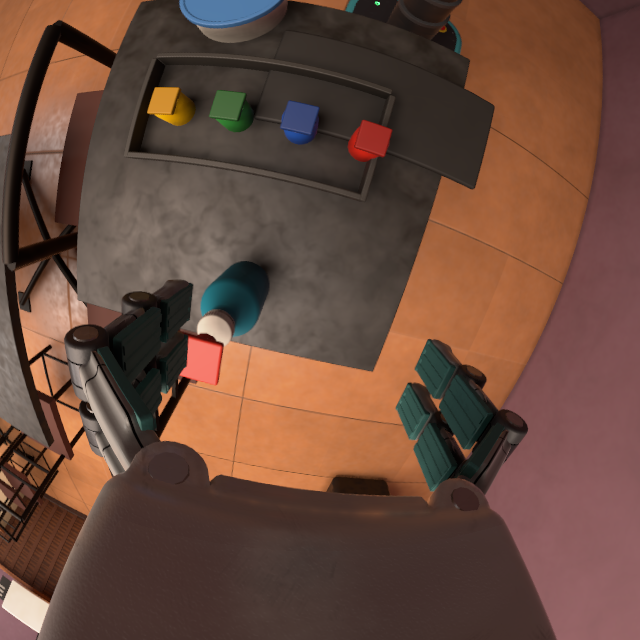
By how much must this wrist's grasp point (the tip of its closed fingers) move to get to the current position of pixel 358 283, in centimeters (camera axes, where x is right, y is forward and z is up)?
(5.9, 23.8, 6.5)

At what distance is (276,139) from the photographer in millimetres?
308

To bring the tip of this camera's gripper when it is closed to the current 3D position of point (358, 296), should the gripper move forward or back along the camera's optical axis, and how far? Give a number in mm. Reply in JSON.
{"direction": "forward", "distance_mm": 245}

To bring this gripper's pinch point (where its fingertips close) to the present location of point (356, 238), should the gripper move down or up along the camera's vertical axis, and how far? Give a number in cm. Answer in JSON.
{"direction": "up", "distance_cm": 12.0}

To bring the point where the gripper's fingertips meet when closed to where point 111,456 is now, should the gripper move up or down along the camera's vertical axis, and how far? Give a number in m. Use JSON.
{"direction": "down", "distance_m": 0.026}

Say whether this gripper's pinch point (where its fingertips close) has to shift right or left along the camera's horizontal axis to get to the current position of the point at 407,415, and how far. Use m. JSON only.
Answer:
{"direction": "right", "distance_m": 0.055}

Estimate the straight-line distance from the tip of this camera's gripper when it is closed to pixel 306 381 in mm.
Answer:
1338

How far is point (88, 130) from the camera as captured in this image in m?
0.562

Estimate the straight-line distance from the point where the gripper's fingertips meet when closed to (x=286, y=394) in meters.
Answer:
1.391

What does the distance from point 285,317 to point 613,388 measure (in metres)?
1.518

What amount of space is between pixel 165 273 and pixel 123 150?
0.625 ft

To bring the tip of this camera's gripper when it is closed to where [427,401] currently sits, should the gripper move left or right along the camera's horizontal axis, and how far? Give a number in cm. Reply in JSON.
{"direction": "right", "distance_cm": 6.3}

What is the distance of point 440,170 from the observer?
32.1 centimetres

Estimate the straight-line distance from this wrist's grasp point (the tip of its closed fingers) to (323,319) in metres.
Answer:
0.256

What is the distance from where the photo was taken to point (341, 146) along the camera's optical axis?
0.316m

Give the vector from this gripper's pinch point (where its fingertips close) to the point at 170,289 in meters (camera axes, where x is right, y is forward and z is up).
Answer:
(-0.056, -0.033, 0.030)

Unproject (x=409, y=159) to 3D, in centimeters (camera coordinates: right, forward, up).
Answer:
(11.1, 31.6, 19.9)

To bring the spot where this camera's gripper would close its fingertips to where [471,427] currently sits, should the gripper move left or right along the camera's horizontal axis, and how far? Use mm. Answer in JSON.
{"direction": "right", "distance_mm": 65}

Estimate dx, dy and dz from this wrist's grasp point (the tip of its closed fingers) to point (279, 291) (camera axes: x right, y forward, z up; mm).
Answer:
(-46, 237, 55)

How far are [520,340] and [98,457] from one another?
3098mm
